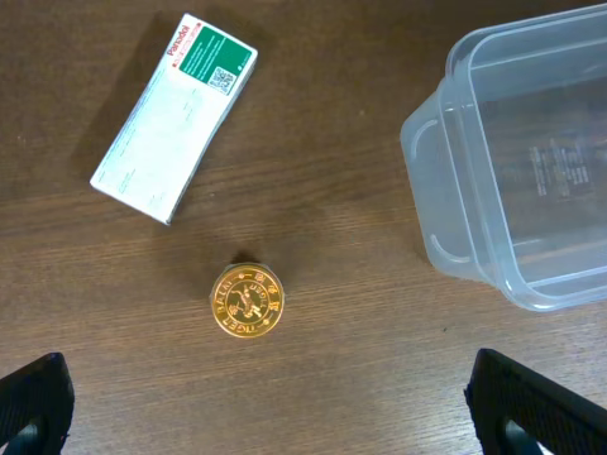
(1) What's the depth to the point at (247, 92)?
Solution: It's about 27.7 cm away.
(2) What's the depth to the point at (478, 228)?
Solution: It's about 18.7 cm away.
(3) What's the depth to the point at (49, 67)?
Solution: It's about 26.0 cm away.
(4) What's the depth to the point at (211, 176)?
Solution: It's about 26.9 cm away.
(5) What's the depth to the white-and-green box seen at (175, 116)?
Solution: It's about 23.9 cm away.
